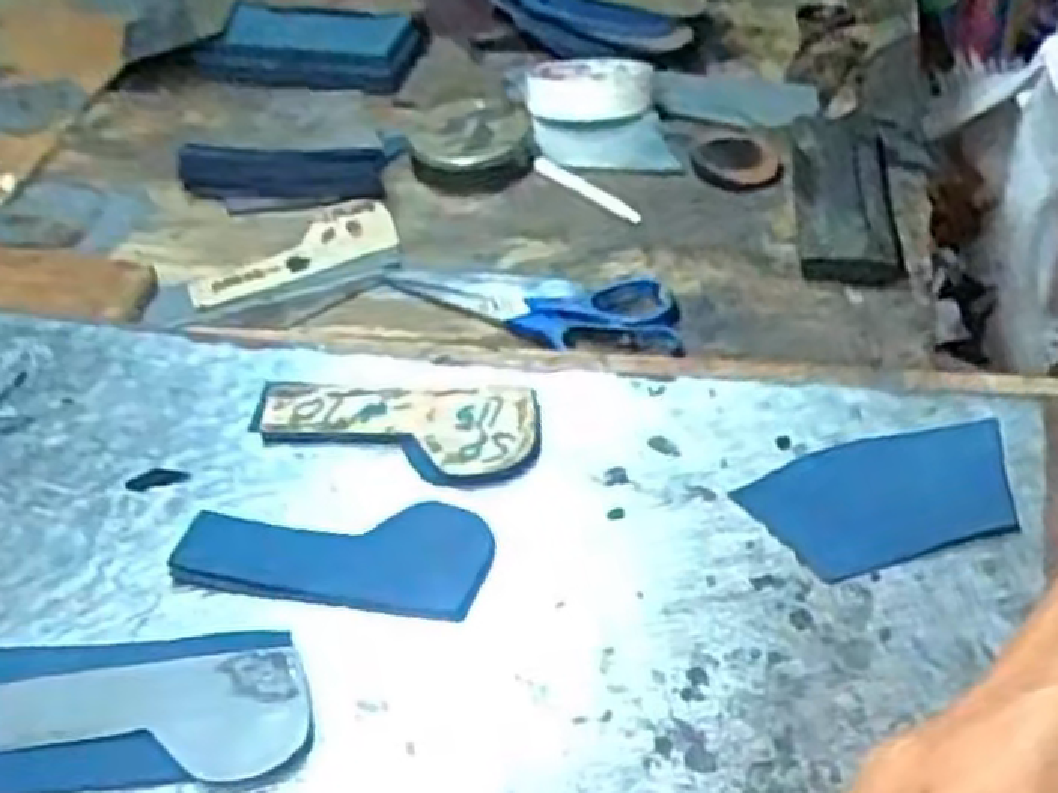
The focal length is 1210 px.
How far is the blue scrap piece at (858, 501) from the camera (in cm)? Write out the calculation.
Edges: (736, 504), (1000, 435)
Actual size: about 11.5 cm
Apparent size = sqrt((1000 - 736)^2 + (504 - 435)^2) = 273 px
Depth = focal length * actual size / apparent size = 1210 * 11.5 / 273 = 51.0 cm
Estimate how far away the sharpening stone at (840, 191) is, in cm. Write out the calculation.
Edges: (830, 118), (854, 286)
Actual size: about 10.0 cm
Apparent size = sqrt((854 - 830)^2 + (286 - 118)^2) = 170 px
Depth = focal length * actual size / apparent size = 1210 * 10.0 / 170 = 71.2 cm
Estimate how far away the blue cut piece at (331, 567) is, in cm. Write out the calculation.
Edges: (182, 537), (491, 567)
Actual size: about 13.3 cm
Apparent size = sqrt((491 - 182)^2 + (567 - 537)^2) = 310 px
Depth = focal length * actual size / apparent size = 1210 * 13.3 / 310 = 51.9 cm
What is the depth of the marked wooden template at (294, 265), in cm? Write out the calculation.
Edges: (187, 295), (395, 222)
Actual size: about 12.8 cm
Apparent size = sqrt((395 - 187)^2 + (295 - 222)^2) = 220 px
Depth = focal length * actual size / apparent size = 1210 * 12.8 / 220 = 70.4 cm
